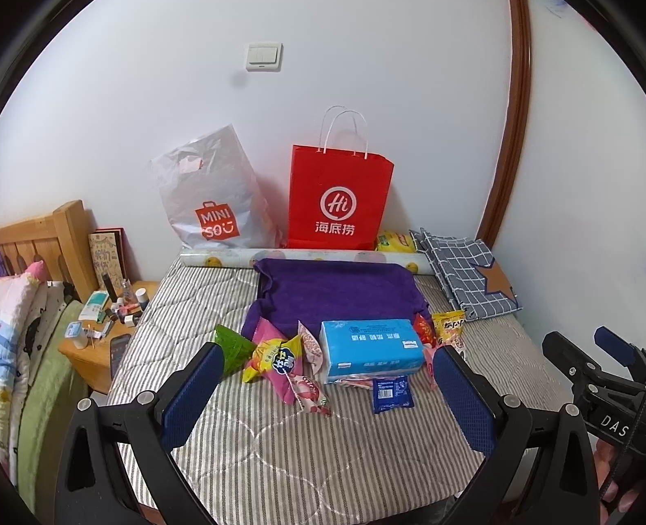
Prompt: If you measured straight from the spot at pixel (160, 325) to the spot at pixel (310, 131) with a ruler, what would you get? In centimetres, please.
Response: 56.8 centimetres

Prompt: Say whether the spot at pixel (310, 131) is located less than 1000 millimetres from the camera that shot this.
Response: Yep

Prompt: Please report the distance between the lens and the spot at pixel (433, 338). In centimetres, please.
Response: 40.1 centimetres

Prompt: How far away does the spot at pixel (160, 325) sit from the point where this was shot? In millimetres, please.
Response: 390 millimetres

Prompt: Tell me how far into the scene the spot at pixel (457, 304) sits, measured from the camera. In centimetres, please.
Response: 52.3 centimetres

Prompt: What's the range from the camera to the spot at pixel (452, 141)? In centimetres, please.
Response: 63.4 centimetres

